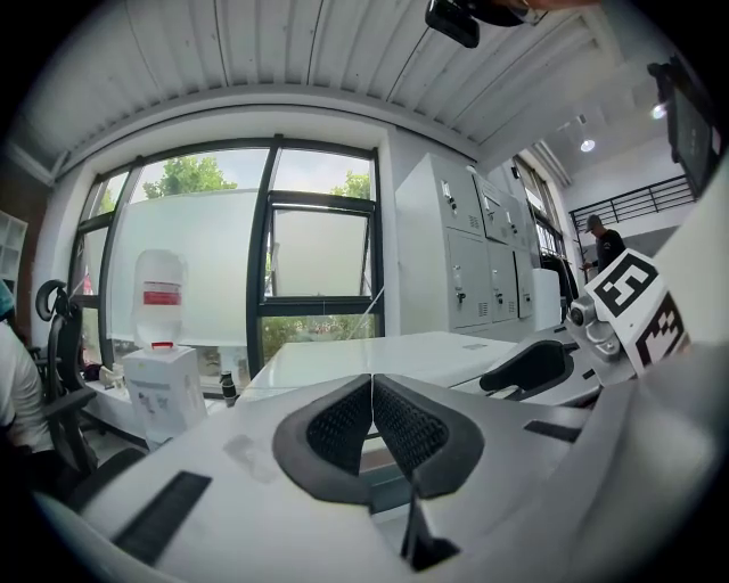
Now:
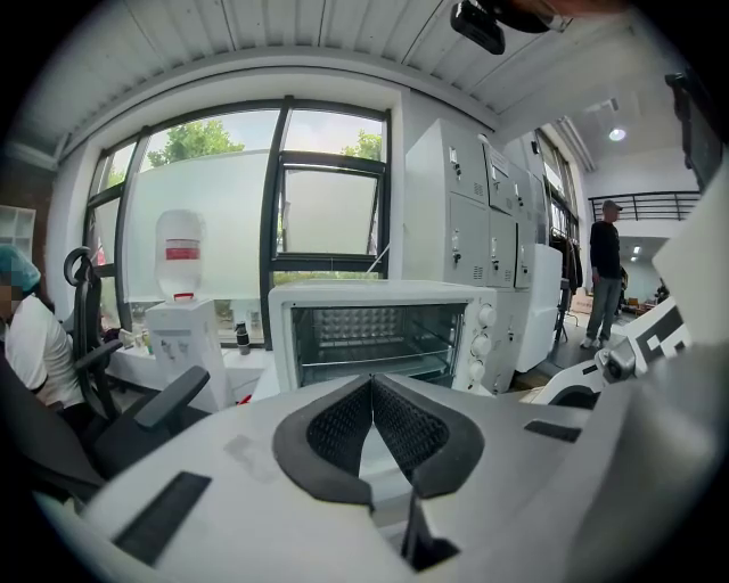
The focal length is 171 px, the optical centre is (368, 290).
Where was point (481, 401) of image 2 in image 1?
on the gripper
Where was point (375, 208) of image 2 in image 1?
[367, 247]
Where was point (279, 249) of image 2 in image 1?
[268, 293]
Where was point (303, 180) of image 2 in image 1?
[292, 220]
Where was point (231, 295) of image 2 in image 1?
[216, 342]
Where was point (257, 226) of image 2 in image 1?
[245, 268]
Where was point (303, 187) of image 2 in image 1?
[293, 227]
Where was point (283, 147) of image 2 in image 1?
[272, 186]
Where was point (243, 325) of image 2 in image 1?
[229, 375]
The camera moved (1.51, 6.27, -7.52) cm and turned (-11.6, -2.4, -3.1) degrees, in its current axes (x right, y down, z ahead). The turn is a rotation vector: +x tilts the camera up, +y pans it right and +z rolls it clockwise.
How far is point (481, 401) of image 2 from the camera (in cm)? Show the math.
Same point in image 1: it moves with the camera, so can't triangulate
Estimated depth ≈ 5.6 cm
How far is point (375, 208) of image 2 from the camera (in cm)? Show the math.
Same point in image 1: (367, 247)
Lens distortion: small
Corrected for the turn = (367, 247) rotated by (11.6, 2.4, 3.1) degrees = (378, 208)
Disparity in x = 378 - 375 = 3 px, too small to triangulate
Estimated depth ≈ 138.5 cm
